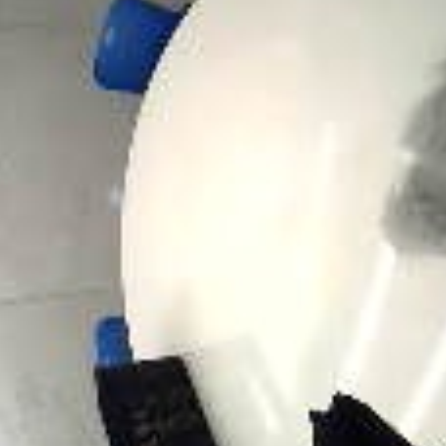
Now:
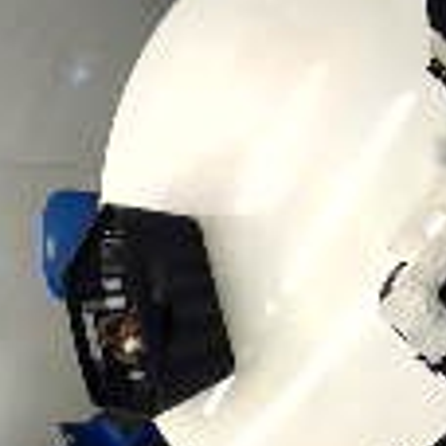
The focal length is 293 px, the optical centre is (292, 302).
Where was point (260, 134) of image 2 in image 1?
[198, 278]
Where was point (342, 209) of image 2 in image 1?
[265, 353]
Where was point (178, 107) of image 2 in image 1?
[150, 252]
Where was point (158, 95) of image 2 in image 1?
[138, 240]
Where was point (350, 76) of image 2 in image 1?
[238, 204]
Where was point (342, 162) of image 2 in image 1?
[253, 303]
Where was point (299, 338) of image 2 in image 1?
out of view
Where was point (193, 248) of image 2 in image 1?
[184, 390]
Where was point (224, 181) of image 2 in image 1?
[188, 324]
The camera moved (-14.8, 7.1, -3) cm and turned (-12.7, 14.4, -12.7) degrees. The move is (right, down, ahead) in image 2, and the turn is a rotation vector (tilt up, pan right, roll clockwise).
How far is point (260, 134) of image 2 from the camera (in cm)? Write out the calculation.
Match in image 1: (198, 278)
Lens distortion: too large to triangulate
Estimated depth ≈ 34.0 cm
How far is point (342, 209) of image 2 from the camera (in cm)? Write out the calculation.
Match in image 1: (265, 353)
Lens distortion: small
Without the rotation = (265, 353) rotated by (12.7, -14.4, 12.7) degrees = (184, 273)
Shift in x = 184 − 342 = -158 px
Pixels from centre = 184 − 292 = -108 px
Depth = (focal length × move right − pixels from centre × move ahead) / shift = (293 × (-14.8) − (-108) × (-3)) / (-158) = (-4336.4 − 324) / (-158) = -4660.4 / (-158) = 29.5 cm
